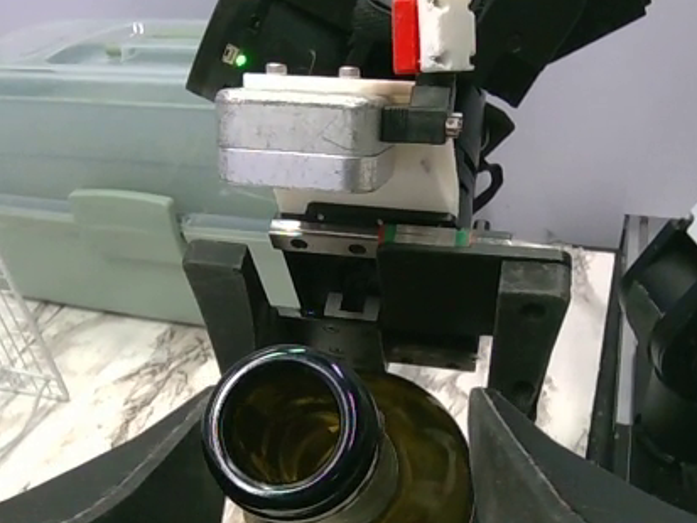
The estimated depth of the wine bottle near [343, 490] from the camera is 10.2 cm.
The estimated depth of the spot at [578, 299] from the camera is 57.4 cm.
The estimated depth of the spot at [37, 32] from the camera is 63.1 cm.
